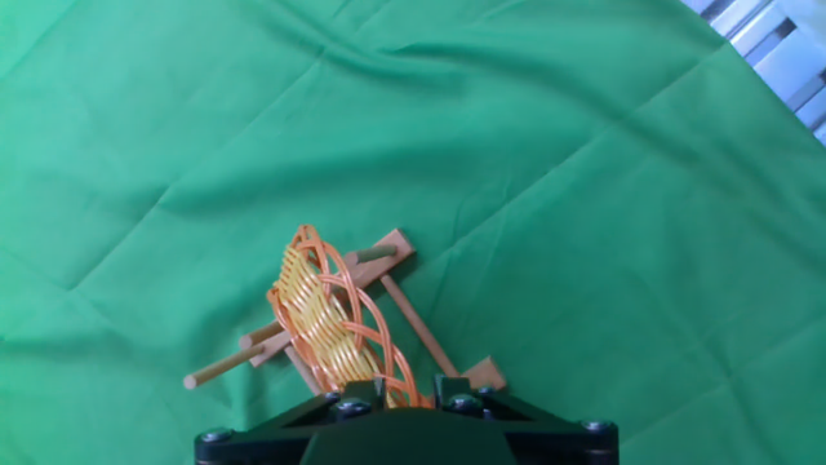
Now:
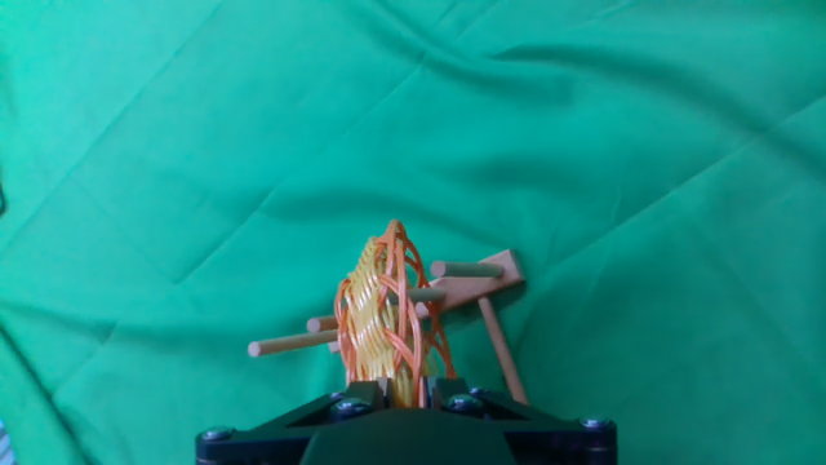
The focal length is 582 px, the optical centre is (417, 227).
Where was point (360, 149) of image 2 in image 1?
[264, 143]
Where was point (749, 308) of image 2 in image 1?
[616, 264]
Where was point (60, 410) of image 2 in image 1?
out of view
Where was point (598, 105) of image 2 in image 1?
[487, 98]
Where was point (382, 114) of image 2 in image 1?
[283, 108]
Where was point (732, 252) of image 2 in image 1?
[601, 220]
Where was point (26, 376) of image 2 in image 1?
out of view
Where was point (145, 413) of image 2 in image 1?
[51, 426]
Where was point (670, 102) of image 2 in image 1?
[546, 95]
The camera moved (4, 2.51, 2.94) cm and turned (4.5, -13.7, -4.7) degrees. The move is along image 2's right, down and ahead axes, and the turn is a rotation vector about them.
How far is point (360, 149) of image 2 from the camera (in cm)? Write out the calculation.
Same point in image 1: (264, 143)
Lens distortion: small
With the camera's turn undone = (264, 143) rotated by (-4.5, 13.7, 4.7) degrees = (412, 185)
Shift in x = 412 − 360 = 52 px
Pixels from centre = 412 − 417 = -5 px
Depth = (focal length × move right − pixels from centre × move ahead) / shift = (582 × 4 − (-5) × 2.94) / 52 = (2328 − (-14.7)) / 52 = 2342.7 / 52 = 45.1 cm
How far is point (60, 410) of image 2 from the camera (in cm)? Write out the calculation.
Same point in image 1: out of view, so can't triangulate
Depth by eye ≈ 58.3 cm
